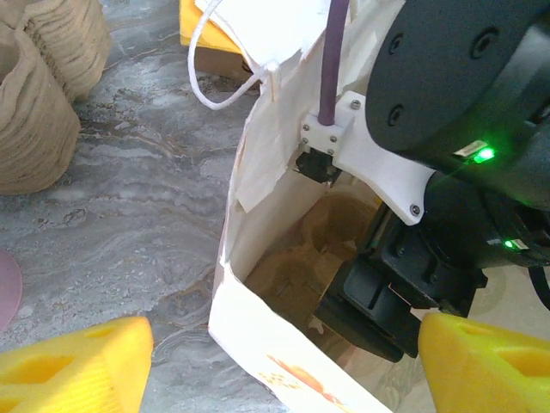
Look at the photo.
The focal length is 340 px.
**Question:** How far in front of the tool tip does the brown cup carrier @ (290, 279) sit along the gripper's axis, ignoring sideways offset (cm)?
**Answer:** 21.1 cm.

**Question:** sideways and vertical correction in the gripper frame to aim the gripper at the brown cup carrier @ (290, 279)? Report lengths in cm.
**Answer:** 0.8 cm right and 14.3 cm down.

